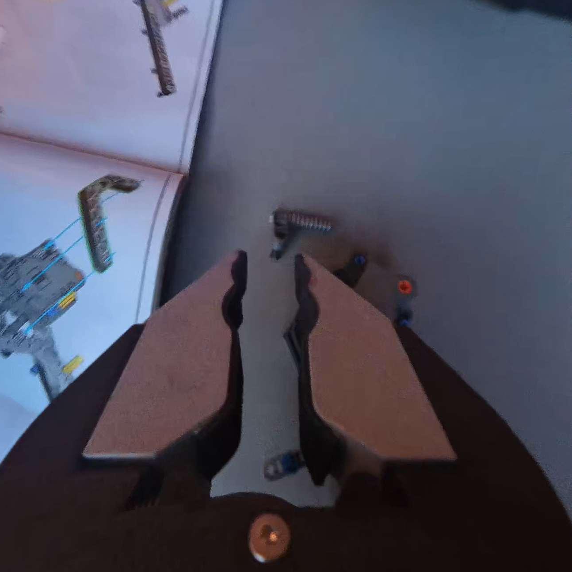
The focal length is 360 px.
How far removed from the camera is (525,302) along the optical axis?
0.218m

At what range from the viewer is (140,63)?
19.1cm

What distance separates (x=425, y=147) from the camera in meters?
0.222

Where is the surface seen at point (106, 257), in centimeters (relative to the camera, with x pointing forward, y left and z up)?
(14.6, 7.6, 1.2)

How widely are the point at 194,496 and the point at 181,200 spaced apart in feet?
0.512

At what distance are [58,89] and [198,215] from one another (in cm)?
9.5

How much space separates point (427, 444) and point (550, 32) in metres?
0.327

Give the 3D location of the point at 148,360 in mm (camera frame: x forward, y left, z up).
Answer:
(83, 33, -17)

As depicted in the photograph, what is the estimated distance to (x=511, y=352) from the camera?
210 mm

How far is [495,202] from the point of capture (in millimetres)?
226

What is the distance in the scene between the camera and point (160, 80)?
0.191 m

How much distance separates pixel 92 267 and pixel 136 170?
50 mm

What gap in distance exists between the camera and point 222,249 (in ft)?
0.607

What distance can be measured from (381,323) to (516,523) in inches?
1.94

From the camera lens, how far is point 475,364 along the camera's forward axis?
0.204 meters

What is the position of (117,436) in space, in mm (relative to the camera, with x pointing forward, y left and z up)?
(66, 32, -28)

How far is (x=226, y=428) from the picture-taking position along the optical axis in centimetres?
7.1
